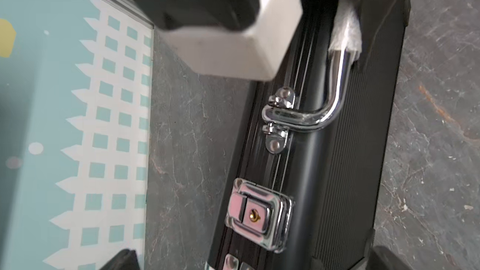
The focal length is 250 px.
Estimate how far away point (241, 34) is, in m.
0.054
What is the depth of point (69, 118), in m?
0.512
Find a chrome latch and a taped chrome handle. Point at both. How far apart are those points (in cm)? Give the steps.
Chrome latch: pixel (259, 208), depth ≈ 13.2 cm
Taped chrome handle: pixel (299, 120), depth ≈ 12.9 cm
Offset in the image plane ≈ 4.8 cm
Depth offset = 13.2 - 12.9 = 0.3 cm
Total distance = sqrt(offset in the image plane^2 + depth offset^2) = sqrt(4.8^2 + 0.3^2) = 4.8 cm
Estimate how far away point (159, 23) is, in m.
0.060
